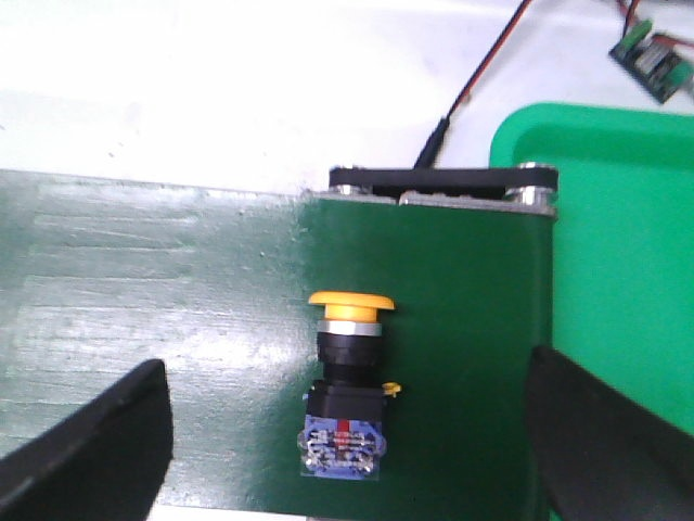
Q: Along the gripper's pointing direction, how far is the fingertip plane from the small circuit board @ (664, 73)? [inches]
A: Still 11 in.
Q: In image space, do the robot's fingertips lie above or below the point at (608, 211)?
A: In the photo, the robot's fingertips are below the point at (608, 211).
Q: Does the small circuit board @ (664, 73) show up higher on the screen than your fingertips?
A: Yes.
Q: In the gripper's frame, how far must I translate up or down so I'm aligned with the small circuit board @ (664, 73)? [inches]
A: It's 2 in up.
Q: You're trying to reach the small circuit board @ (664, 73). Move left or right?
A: The small circuit board @ (664, 73)? right.
